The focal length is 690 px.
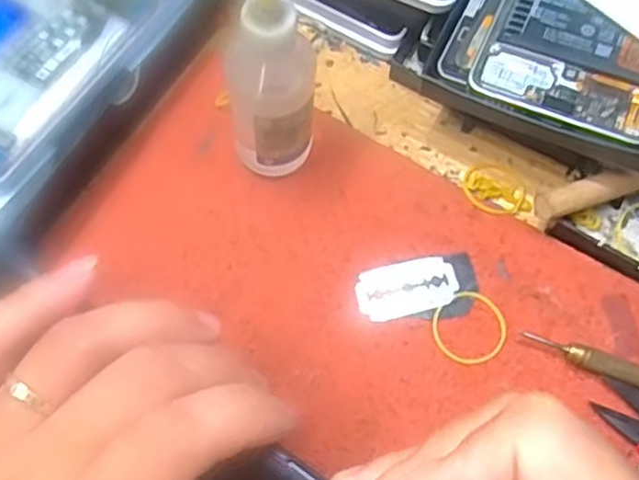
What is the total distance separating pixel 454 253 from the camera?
29.5cm

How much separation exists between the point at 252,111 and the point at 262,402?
118 millimetres

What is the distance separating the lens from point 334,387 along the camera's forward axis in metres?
0.273

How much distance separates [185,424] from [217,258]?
127 mm

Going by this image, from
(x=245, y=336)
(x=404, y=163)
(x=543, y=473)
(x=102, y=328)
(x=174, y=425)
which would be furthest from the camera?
(x=404, y=163)

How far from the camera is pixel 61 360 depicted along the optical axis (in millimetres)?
184

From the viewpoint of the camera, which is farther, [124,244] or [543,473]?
[124,244]

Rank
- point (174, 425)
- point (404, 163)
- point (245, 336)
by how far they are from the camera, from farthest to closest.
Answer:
point (404, 163) → point (245, 336) → point (174, 425)

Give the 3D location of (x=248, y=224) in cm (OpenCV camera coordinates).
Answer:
(-3.1, -0.7, 29.7)

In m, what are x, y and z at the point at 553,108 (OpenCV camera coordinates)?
(0.091, -0.052, 0.274)

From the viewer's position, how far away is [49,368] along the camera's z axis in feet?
0.603

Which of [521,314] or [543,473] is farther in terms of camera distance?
[521,314]

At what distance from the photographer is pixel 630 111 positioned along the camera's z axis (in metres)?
0.270

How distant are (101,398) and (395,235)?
0.514 feet

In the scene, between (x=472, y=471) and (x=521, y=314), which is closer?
(x=472, y=471)

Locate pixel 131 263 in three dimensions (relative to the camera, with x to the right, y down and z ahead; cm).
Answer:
(-7.8, 1.0, 28.4)

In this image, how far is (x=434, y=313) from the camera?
0.285m

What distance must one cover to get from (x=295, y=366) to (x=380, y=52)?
0.517 feet

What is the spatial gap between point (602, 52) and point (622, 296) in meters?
0.099

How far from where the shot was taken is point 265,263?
291 millimetres

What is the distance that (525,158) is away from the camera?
32.1 cm

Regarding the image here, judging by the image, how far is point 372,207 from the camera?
0.302 metres
